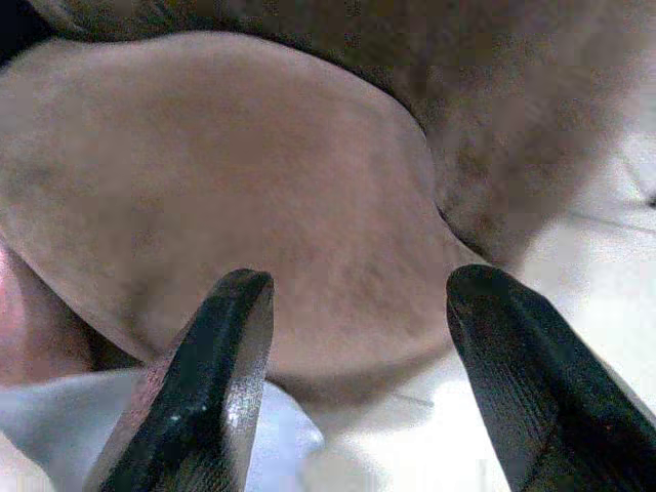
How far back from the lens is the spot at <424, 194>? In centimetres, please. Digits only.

54

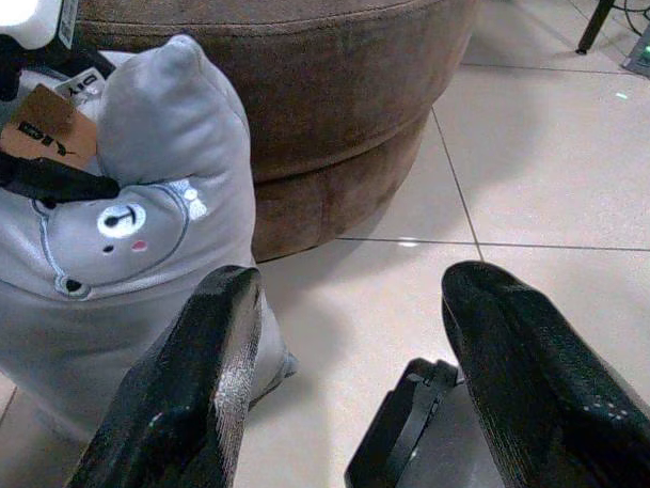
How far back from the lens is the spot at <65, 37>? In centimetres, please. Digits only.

17

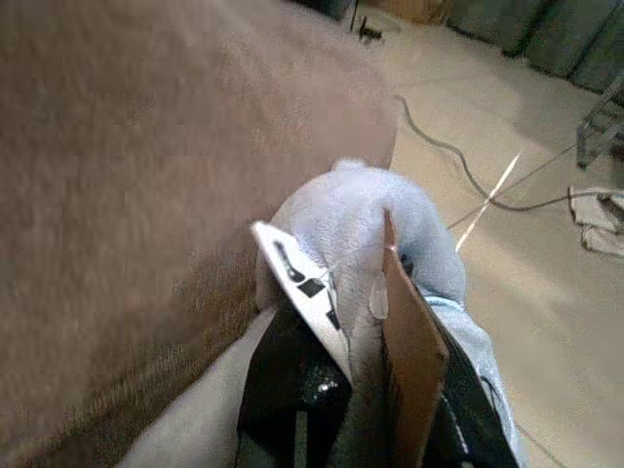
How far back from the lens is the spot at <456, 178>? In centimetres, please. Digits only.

99

